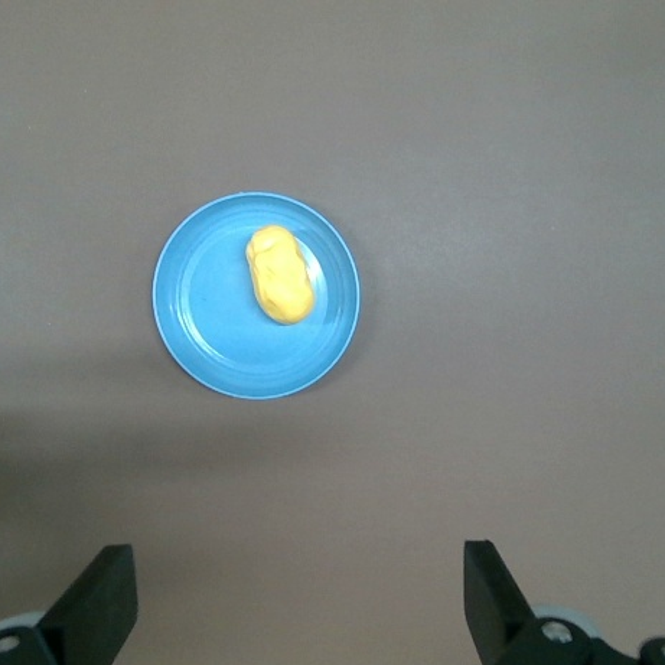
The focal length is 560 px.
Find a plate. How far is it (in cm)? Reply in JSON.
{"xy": [219, 335], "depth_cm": 55.0}
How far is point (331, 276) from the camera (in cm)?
54.7
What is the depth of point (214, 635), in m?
0.592
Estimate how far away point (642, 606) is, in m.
0.611
